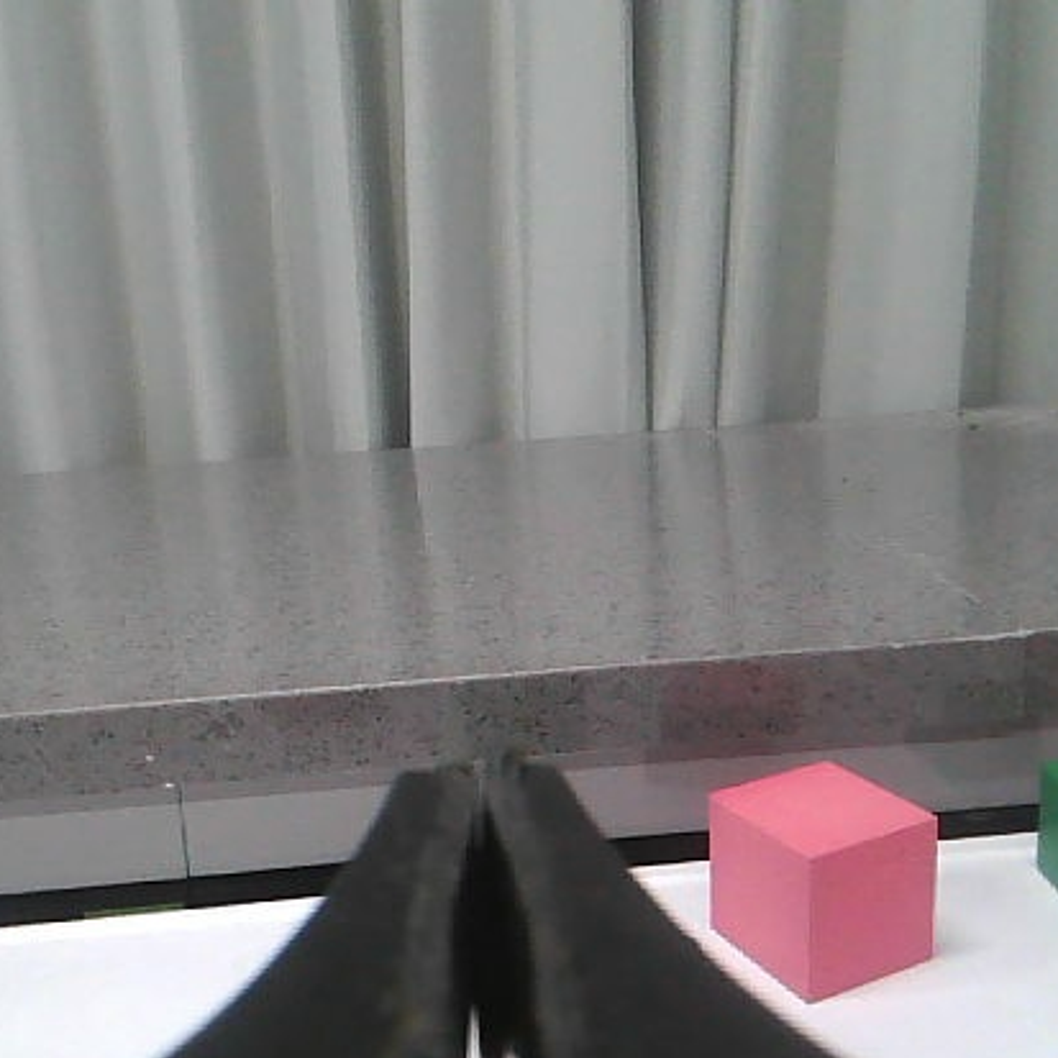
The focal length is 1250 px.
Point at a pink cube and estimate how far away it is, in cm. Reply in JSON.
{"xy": [826, 879], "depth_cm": 44.8}
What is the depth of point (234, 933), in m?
0.529
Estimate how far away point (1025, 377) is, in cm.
121.9
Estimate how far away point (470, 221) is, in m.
1.127
